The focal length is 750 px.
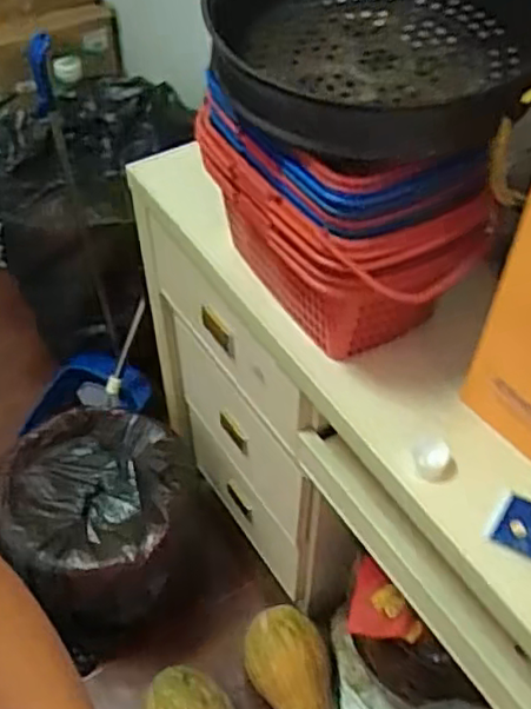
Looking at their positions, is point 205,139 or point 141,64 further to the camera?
point 141,64

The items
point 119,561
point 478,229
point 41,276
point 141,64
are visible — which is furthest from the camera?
point 141,64

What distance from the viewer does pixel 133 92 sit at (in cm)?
157.4

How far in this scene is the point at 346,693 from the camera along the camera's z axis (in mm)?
1248

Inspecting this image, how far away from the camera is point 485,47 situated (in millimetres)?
759

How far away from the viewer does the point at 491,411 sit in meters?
0.747

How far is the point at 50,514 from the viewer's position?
1183mm

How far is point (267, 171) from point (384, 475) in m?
0.315

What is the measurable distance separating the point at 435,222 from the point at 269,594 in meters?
0.873

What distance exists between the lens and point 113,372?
155.3 cm

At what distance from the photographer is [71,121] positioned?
1.587 m

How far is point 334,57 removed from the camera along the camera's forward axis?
2.471 ft

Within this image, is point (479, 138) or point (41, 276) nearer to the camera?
point (479, 138)

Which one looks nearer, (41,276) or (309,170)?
(309,170)

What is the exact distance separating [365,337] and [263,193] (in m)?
0.184

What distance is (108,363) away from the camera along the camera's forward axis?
1.572m

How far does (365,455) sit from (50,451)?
0.679 metres

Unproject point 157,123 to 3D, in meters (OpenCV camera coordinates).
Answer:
(-0.218, -0.463, 1.586)

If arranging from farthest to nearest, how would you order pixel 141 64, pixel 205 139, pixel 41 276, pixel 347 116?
pixel 141 64 > pixel 41 276 > pixel 205 139 > pixel 347 116

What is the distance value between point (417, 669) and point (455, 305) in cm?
52.5

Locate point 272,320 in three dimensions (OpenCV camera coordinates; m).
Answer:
(0.010, -0.038, 0.933)

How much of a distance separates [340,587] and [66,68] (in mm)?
1238

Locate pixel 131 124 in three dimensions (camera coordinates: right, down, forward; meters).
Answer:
(-0.272, -0.462, 1.595)
